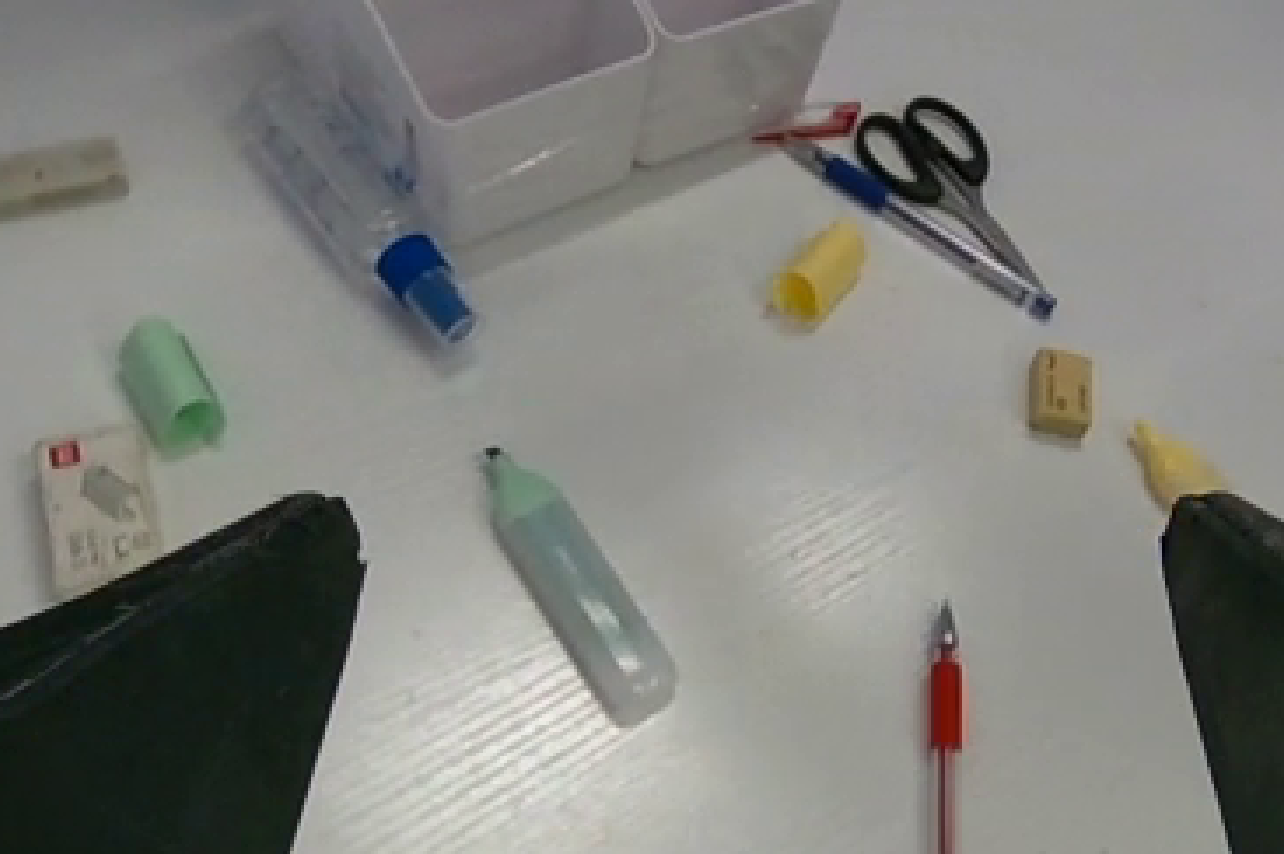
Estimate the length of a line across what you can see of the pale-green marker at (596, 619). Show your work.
Physical size ~ 10.6 cm
Opposite edges: (484, 452), (657, 711)
Apparent size = sqrt((657 - 484)**2 + (711 - 452)**2) = 311 px
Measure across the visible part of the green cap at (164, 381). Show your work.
Physical size ~ 4.3 cm
Opposite edges: (137, 326), (195, 442)
Apparent size = sqrt((195 - 137)**2 + (442 - 326)**2) = 130 px
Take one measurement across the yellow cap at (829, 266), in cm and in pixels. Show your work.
Physical size ~ 4.5 cm
Opposite edges: (782, 314), (861, 234)
Apparent size = sqrt((861 - 782)**2 + (314 - 234)**2) = 112 px
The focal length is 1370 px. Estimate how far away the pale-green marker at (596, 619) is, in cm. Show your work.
Distance = focal length * physical size / apparent size = 1370 * 10.6 / 311 = 46.7 cm
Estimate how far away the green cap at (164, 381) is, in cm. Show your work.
Distance = focal length * physical size / apparent size = 1370 * 4.3 / 130 = 45.3 cm
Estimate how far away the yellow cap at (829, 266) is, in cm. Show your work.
Distance = focal length * physical size / apparent size = 1370 * 4.5 / 112 = 55.0 cm
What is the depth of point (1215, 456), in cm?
54.6
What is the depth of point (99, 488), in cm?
41.8
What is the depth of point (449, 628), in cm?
43.4
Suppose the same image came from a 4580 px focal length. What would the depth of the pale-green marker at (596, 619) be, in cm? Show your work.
Distance = focal length * physical size / apparent size = 4580 * 10.6 / 311 = 156.1 cm
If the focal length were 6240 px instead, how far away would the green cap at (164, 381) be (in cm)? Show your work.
Distance = focal length * physical size / apparent size = 6240 * 4.3 / 130 = 206.4 cm
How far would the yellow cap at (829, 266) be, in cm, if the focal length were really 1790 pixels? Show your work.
Distance = focal length * physical size / apparent size = 1790 * 4.5 / 112 = 71.9 cm
